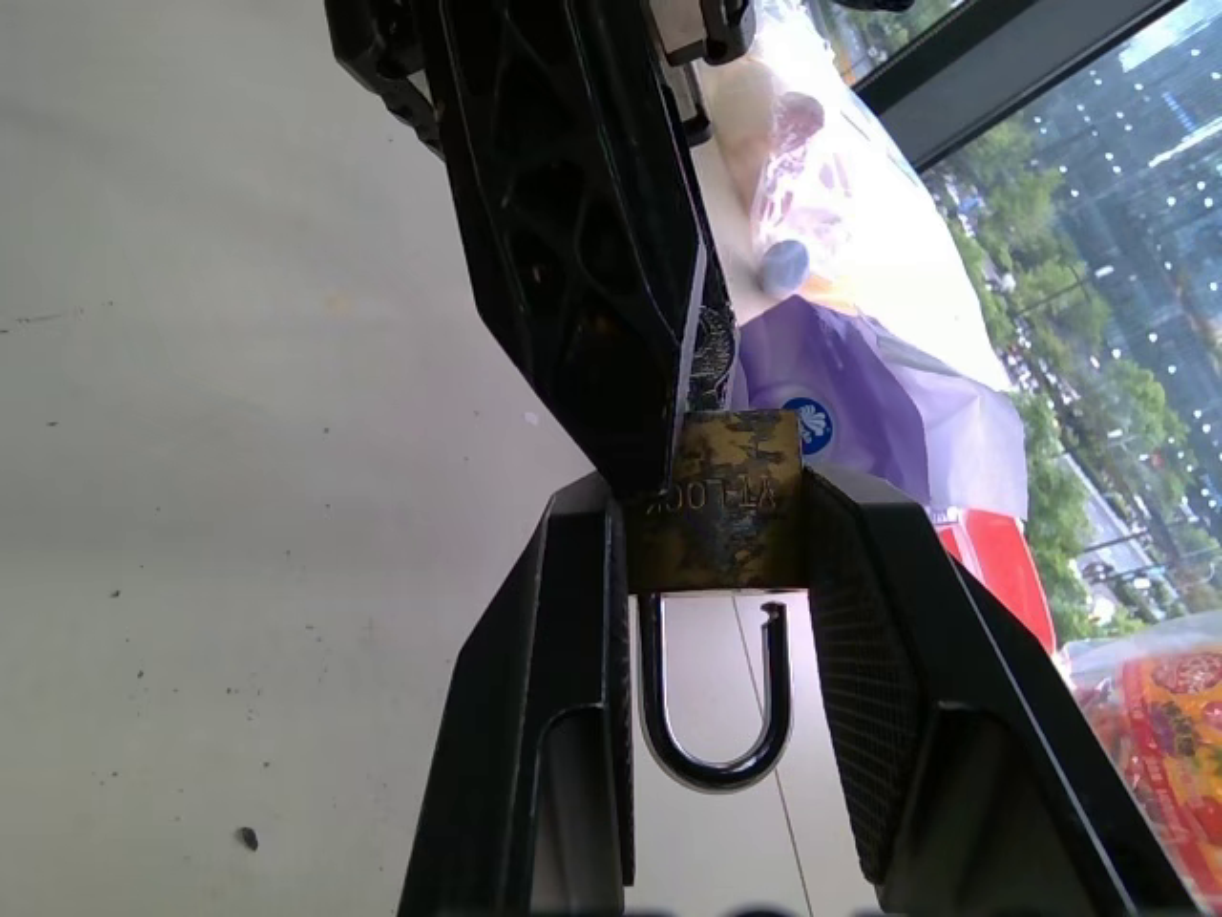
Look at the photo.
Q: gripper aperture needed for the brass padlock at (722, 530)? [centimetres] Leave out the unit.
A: 2
